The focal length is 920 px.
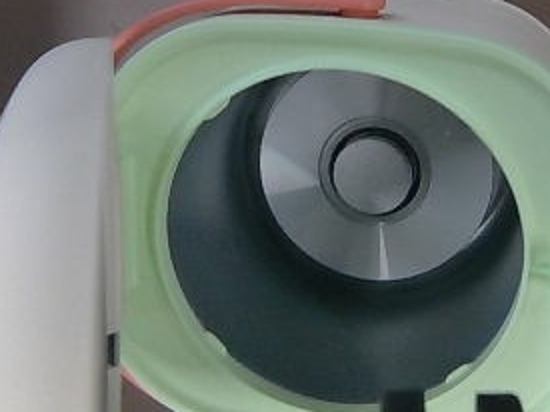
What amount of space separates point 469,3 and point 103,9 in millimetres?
208

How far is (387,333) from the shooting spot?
1.357ft

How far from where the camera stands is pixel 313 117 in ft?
1.387

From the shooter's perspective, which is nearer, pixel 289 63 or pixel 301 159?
pixel 289 63

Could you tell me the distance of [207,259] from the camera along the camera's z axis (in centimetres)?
39.7

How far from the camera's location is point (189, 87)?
32.2cm

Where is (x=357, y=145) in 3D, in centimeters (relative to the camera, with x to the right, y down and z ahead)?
(3.7, -2.7, 41.7)

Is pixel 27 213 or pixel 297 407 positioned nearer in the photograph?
pixel 27 213

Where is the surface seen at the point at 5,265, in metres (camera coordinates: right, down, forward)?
(-0.066, 0.014, 0.242)

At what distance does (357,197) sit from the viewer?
428 mm

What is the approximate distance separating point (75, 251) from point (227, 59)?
9.8 centimetres

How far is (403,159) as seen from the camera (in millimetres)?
416

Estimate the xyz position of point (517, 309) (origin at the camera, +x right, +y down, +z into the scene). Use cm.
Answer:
(8.1, 3.5, 30.9)

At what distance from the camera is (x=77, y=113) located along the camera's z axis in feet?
0.869

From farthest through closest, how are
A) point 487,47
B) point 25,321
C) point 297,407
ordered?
point 297,407 → point 487,47 → point 25,321

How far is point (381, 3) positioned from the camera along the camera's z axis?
1.042 feet

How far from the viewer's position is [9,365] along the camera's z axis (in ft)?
0.777

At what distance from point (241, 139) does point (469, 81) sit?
0.528 ft

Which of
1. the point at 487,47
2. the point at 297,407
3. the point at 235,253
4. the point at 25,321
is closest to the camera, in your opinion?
the point at 25,321

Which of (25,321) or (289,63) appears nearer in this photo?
(25,321)

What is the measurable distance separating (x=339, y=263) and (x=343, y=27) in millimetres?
166

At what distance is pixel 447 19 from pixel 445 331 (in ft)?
0.451

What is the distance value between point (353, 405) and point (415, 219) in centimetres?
10.1
